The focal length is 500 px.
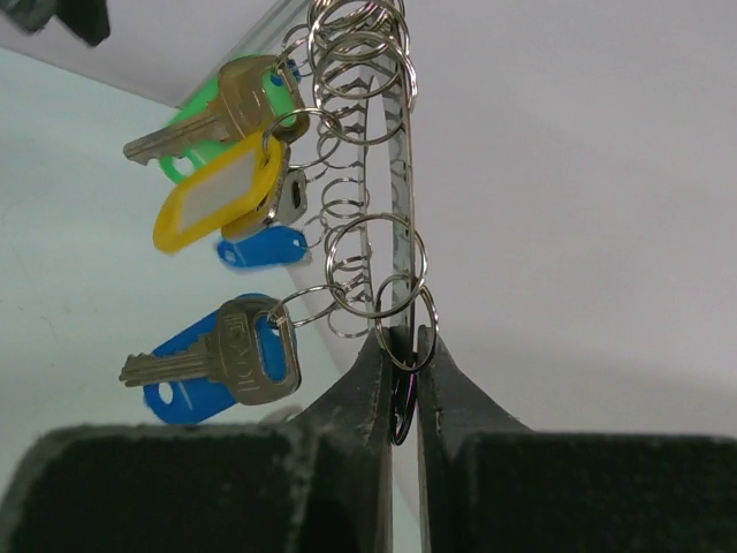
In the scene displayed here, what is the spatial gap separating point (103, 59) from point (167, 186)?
239 mm

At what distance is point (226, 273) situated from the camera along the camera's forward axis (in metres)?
0.71

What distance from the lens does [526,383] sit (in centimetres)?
65.3

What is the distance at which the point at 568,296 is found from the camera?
0.63m

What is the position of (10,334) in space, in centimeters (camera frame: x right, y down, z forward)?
(-30.6, 5.0, 44.8)

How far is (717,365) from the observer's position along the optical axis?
546 millimetres

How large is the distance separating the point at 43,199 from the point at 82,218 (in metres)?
0.04

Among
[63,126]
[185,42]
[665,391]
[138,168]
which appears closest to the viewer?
[665,391]

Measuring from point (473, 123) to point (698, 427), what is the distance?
48.3 cm

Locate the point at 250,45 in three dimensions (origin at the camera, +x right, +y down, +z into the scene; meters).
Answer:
(-0.197, -0.390, 0.853)

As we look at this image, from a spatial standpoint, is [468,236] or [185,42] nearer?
[468,236]

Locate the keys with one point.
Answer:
(218,173)

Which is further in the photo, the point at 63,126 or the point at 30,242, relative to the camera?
the point at 63,126

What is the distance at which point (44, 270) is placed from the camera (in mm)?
504

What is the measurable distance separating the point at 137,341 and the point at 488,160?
488 millimetres

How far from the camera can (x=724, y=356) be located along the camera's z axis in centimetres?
54.3

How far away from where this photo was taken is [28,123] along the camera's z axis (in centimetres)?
58.9

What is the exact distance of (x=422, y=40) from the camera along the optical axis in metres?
0.72
